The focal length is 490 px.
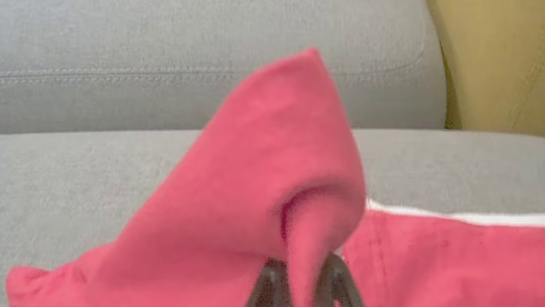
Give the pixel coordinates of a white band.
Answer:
(476, 217)

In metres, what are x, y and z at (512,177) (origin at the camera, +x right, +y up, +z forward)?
(0.167, -0.016, 0.334)

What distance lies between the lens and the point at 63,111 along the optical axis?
48.1 centimetres

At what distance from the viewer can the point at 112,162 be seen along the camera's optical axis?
338 mm

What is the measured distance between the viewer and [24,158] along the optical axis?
344mm

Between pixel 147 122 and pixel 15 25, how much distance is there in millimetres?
157

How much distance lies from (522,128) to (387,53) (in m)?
0.149

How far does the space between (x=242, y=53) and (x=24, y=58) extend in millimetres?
203

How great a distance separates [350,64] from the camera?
1.568 ft

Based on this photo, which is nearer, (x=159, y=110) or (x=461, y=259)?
(x=461, y=259)

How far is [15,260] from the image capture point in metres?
0.266

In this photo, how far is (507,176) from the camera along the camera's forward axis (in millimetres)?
335

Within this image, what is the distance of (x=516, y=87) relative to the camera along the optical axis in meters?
0.457

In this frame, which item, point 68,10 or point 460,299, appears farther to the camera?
point 68,10

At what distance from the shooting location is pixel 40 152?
0.351 m

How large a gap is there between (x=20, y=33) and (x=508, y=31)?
1.491 feet

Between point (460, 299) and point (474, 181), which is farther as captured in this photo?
point (474, 181)

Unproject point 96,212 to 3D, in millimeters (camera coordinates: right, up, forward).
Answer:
(-105, -35, 296)
